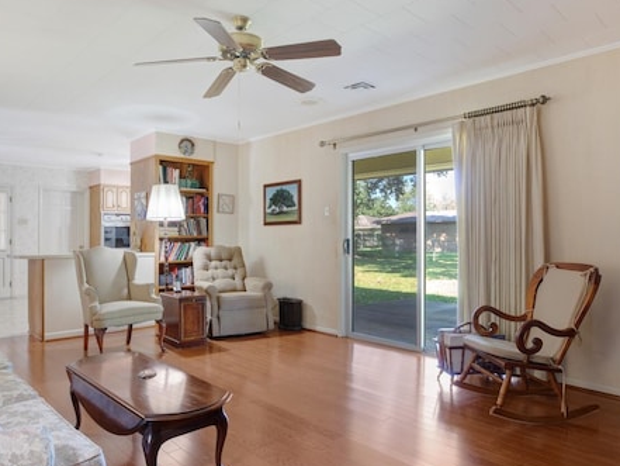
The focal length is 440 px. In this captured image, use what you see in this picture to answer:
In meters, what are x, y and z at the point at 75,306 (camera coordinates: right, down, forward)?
(-2.74, 0.85, 4.81)

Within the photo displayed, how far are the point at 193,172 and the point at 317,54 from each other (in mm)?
3805

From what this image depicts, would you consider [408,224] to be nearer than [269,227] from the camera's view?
Yes

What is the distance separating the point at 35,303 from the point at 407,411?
410cm

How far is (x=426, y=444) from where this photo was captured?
2547mm

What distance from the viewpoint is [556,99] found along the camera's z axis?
150 inches

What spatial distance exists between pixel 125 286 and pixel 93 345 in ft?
2.31

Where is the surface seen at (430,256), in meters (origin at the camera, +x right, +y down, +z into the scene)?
(1.20, 0.25, 4.64)

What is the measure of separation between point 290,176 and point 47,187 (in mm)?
5497

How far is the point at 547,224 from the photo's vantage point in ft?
12.5

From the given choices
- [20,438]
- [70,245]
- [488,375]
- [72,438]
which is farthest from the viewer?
[70,245]

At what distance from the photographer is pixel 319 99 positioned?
4.63 m

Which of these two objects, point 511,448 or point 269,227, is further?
point 269,227

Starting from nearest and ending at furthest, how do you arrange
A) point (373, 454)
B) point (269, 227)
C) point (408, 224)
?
1. point (373, 454)
2. point (408, 224)
3. point (269, 227)

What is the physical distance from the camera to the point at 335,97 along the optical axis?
4.60m

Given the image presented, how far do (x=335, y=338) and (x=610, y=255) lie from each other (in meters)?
2.70

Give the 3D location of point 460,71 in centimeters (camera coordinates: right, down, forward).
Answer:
(125, -137, 398)

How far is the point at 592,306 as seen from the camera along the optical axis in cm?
361

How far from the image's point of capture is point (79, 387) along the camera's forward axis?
2278 millimetres

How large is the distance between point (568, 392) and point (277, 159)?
4.04 metres

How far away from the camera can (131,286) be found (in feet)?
15.2

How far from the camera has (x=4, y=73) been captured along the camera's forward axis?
3562 millimetres

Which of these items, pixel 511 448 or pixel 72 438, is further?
pixel 511 448
